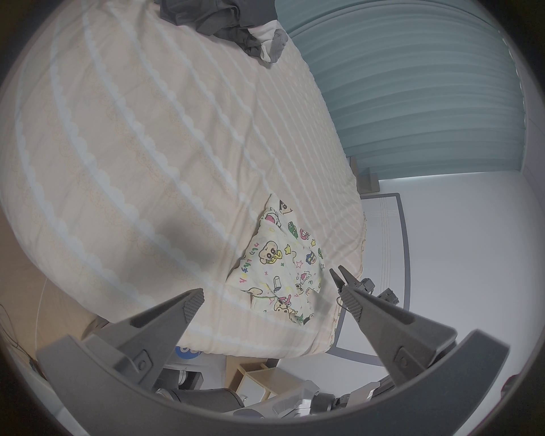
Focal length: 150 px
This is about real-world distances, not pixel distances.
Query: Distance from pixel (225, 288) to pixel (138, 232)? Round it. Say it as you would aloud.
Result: sixteen centimetres
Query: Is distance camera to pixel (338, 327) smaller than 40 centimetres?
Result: no
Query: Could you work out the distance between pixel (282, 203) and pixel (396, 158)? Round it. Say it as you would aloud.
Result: one hundred seventy-three centimetres
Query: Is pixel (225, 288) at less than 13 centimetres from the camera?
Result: no
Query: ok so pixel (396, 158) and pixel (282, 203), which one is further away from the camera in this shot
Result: pixel (396, 158)
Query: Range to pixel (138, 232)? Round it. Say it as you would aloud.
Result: fourteen centimetres
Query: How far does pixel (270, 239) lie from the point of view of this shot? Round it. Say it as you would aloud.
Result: twenty-seven centimetres
